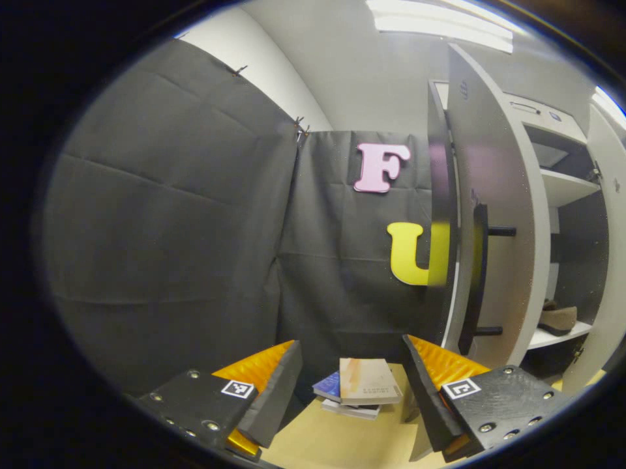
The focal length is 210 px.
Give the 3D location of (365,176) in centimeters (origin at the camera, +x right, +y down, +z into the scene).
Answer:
(27.9, -36.2, 107.6)

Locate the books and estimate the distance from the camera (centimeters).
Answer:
[359, 389], 47.5 centimeters

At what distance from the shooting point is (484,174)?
19.8cm

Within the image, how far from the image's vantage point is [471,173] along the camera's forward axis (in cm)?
25.9

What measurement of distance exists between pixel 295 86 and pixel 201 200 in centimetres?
196.0

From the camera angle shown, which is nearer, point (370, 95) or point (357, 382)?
point (357, 382)

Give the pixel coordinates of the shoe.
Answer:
(560,318)

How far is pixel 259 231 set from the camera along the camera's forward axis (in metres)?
0.94

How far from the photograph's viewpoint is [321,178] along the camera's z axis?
1.13 m

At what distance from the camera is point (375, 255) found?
98.0 cm

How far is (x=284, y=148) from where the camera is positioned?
1.11 metres

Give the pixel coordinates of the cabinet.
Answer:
(565,189)

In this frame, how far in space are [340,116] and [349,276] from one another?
269.8 centimetres

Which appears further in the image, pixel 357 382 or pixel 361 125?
pixel 361 125

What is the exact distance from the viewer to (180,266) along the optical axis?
23.51 inches

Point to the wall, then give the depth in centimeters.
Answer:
(190, 228), 63.9 centimeters

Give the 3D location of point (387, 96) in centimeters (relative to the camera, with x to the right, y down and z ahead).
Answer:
(82.1, -195.4, 192.5)

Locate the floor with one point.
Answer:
(346, 443)

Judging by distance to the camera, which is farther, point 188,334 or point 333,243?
point 333,243

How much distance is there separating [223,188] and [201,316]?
561 mm

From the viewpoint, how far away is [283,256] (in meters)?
1.06

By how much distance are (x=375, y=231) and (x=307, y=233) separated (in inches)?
13.57
